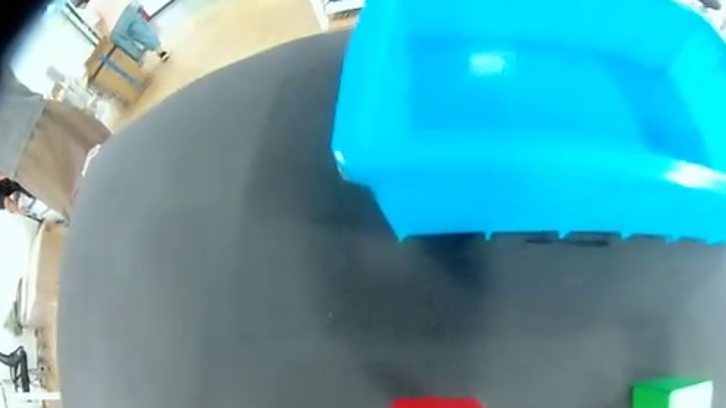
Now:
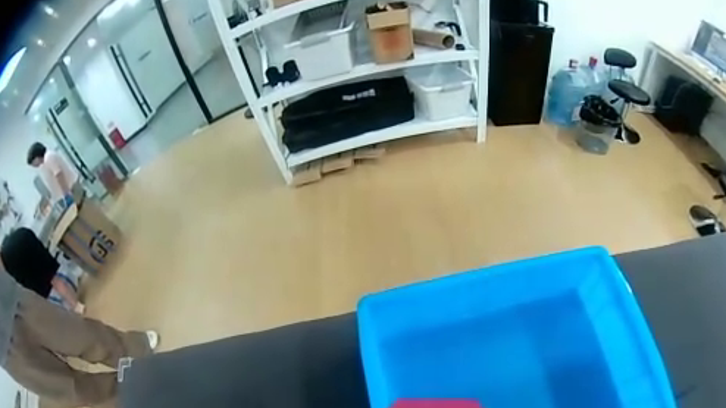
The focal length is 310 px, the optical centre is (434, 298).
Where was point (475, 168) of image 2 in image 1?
hidden
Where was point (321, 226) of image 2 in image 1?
hidden
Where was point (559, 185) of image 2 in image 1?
hidden
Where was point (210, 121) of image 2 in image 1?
out of view
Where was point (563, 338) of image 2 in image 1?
[653, 101]
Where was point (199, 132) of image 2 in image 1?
out of view
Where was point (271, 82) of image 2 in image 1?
out of view
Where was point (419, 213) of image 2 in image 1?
hidden
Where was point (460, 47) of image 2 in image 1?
out of view
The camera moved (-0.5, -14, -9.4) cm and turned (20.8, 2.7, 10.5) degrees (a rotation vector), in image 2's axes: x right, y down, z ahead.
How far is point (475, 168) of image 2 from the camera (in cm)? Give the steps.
In image 1: hidden, so can't triangulate
Depth by eye: about 147.0 cm
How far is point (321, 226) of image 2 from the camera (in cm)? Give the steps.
In image 1: hidden, so can't triangulate
Depth by eye: about 134.0 cm
